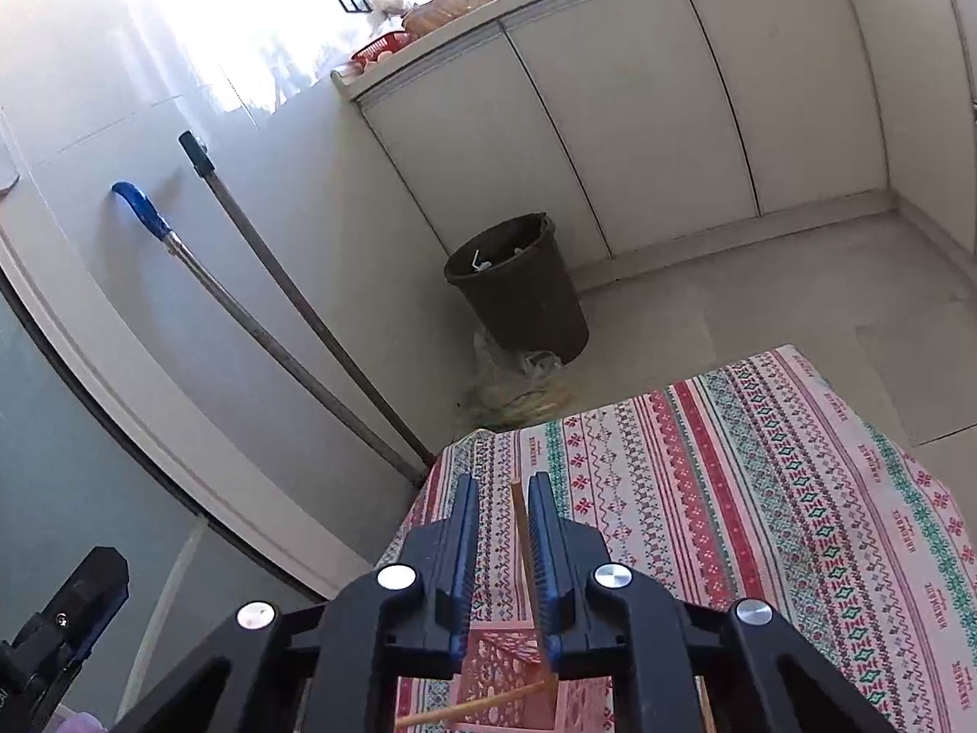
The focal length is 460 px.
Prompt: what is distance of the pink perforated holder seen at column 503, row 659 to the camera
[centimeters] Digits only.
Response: 27.7

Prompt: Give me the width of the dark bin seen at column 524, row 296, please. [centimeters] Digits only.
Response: 21.6

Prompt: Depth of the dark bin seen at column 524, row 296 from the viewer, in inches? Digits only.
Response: 36.2

